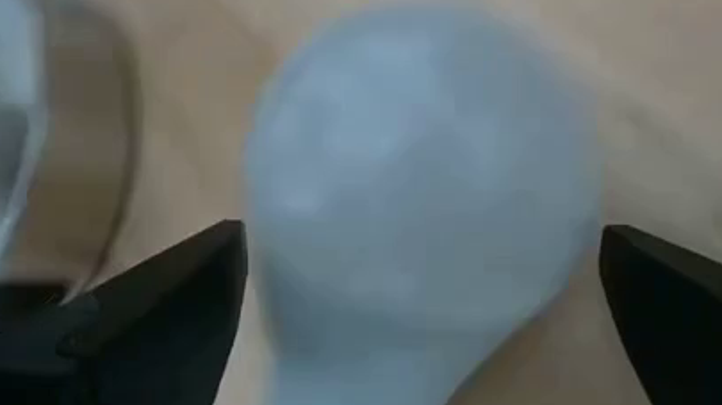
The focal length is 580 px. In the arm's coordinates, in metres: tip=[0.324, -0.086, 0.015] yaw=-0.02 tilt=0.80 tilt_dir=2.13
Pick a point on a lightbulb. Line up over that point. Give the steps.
Lightbulb: at (423, 159)
Where the gripper would land: (463, 248)
Gap right in the picture ≈ -0.007 m
Gap up in the picture ≈ 0.020 m
Picture right, in the arm's axes = (cos(yaw), sin(yaw)) = (cos(-0.02), sin(-0.02)) = (1.000, -0.020)
Picture up, in the arm's axes = (-sin(yaw), cos(yaw)) = (0.020, 1.000)
Move = gap right × picture right + gap up × picture up = -0.007 × (1.000, -0.020) + 0.020 × (0.020, 1.000) = (-0.007, 0.020) m
New position = tip + move = (0.324, -0.086) + (-0.007, 0.020) = (0.317, -0.066) m
Distance to move = √((-0.007)² + 0.020²) = 0.021 m
Lined up before moving (within 0.02 m)? 0.021 ≥ 0.02, so no
